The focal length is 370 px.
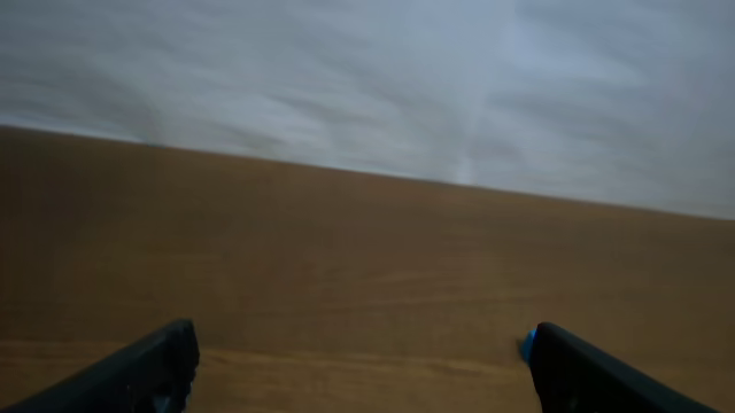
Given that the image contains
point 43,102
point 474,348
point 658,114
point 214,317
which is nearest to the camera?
point 214,317

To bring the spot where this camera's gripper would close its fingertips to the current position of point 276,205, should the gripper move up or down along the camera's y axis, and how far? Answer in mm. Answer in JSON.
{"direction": "up", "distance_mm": 38}

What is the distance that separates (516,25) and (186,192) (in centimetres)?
54.3

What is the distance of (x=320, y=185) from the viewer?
60.4 cm

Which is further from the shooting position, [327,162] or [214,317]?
[327,162]

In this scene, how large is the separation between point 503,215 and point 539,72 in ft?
0.776

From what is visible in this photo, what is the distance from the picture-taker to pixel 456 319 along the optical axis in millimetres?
405

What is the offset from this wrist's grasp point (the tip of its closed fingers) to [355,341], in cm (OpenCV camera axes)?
(-0.4, 9.3, 26.2)

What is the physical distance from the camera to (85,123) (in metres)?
0.592

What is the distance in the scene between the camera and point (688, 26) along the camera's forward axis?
56.8 centimetres

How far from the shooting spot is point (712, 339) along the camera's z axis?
451 millimetres

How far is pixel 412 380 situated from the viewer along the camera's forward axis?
333 millimetres

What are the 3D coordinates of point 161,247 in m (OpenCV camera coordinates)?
(-0.224, 0.045, 0.420)

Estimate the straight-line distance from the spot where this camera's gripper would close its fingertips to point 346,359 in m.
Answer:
0.264

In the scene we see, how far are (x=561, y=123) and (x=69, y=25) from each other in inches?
30.54

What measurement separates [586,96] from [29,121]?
90.5 centimetres

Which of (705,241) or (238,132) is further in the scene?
(705,241)

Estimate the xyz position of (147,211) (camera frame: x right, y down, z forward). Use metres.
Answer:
(-0.268, 0.005, 0.468)

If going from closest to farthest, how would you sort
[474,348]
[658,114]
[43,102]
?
[474,348] < [43,102] < [658,114]

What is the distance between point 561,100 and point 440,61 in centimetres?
22.2

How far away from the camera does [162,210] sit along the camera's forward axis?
47.6cm

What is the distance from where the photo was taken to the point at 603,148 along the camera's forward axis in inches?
26.52

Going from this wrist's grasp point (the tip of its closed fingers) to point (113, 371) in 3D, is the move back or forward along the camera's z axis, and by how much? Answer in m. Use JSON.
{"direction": "back", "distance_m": 0.026}

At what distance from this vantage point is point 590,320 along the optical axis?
441mm

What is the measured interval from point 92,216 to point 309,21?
38.7 cm

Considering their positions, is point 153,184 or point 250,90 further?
point 250,90

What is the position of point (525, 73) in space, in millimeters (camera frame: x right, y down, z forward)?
(267, -215, 596)
